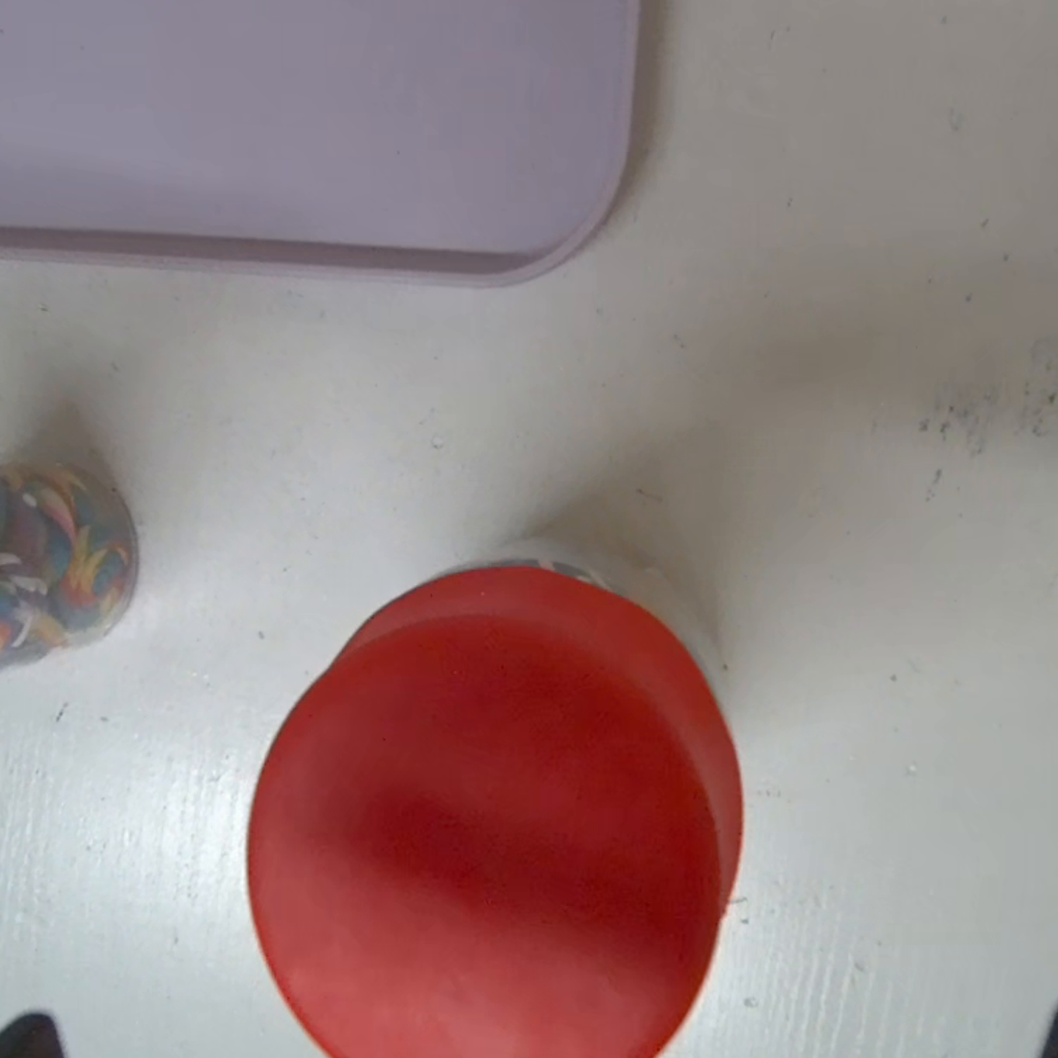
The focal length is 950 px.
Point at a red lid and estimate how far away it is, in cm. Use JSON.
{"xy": [495, 849], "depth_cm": 12.6}
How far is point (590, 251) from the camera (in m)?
0.247
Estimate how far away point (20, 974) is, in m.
0.282
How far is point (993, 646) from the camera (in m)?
0.238
